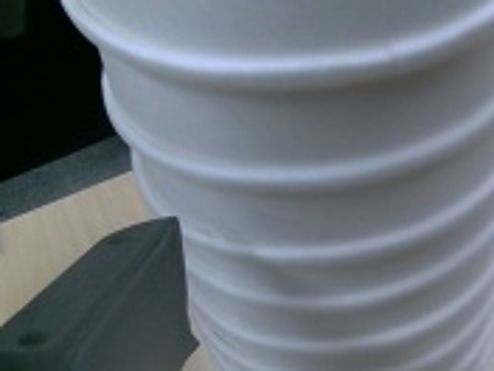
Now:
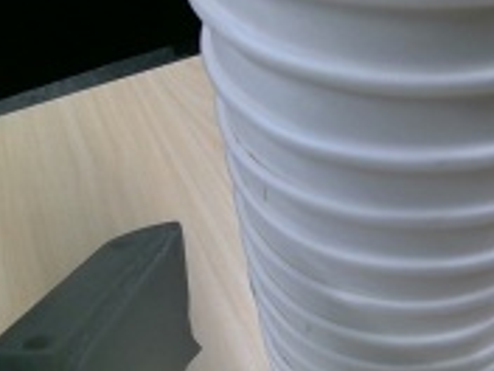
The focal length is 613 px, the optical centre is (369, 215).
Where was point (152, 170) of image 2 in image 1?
hidden
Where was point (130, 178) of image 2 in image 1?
hidden
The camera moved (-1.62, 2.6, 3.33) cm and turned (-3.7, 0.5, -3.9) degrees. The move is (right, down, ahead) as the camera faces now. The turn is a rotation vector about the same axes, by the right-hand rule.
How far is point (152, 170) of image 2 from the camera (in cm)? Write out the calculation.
In image 1: hidden, so can't triangulate
Estimated depth ≈ 42.1 cm
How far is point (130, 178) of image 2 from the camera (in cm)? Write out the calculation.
In image 1: hidden, so can't triangulate
Estimated depth ≈ 41.6 cm
